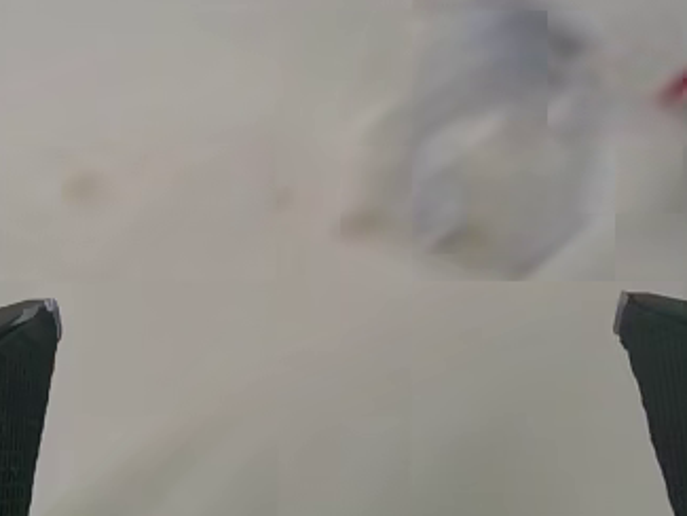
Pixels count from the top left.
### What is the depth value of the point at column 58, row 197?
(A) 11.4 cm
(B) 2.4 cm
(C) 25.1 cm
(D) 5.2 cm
(C)

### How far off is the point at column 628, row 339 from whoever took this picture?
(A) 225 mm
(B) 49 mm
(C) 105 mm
(C)

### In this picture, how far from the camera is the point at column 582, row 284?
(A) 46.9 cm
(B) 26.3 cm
(B)

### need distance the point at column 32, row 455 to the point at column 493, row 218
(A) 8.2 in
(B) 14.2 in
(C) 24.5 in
(A)

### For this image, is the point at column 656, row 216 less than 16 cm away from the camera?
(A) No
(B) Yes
(A)

